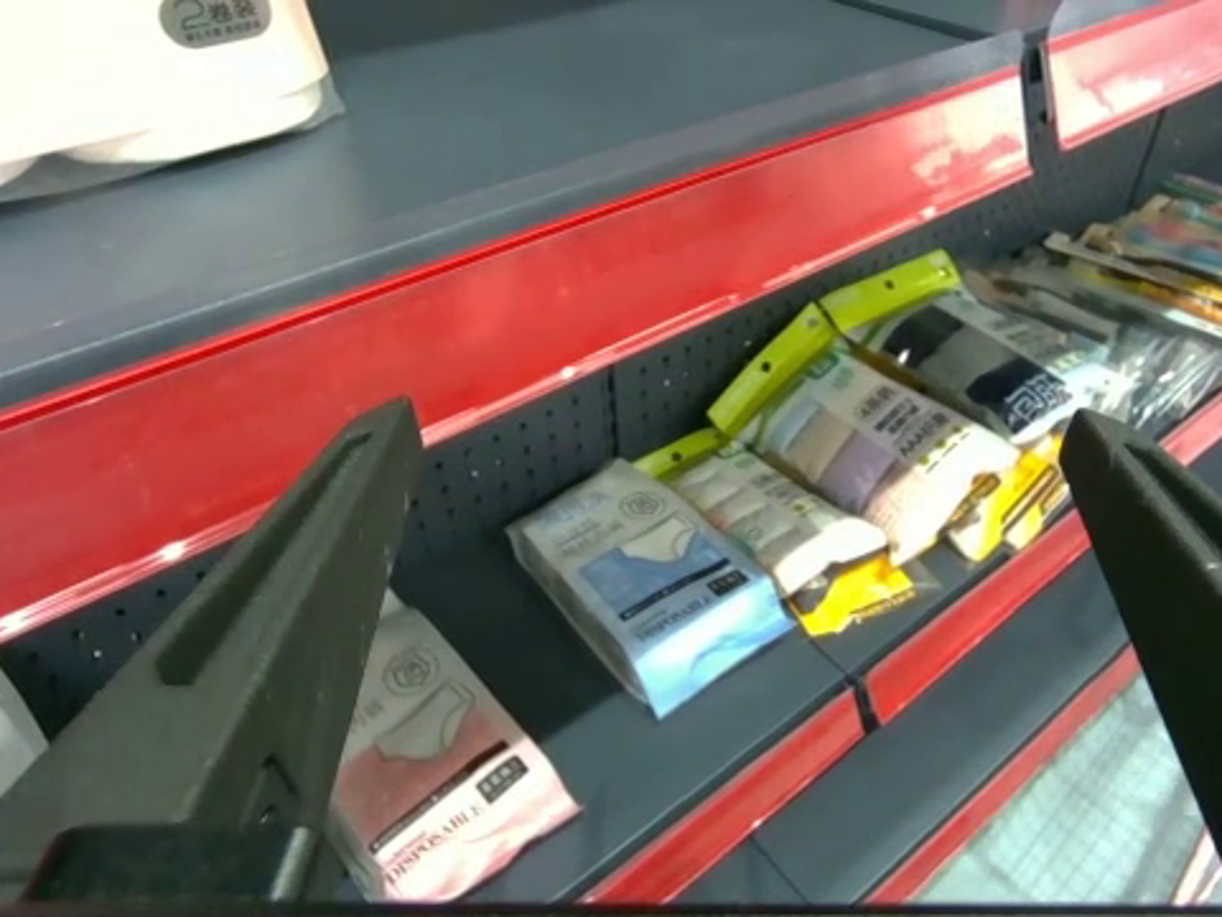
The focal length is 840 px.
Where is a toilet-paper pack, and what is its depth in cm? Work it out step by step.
Location: (653, 582)
Edge pixels: (583, 633), (712, 525)
Size in pixels = √((712 − 583)² + (633 − 525)²) = 168 px
Real size ≈ 12.8 cm
Depth = focal length × real size ÷ size in pixels = 840 × 12.8 ÷ 168 = 64.0 cm
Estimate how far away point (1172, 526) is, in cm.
10.0
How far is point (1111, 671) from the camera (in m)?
1.05
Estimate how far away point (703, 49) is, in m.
0.31
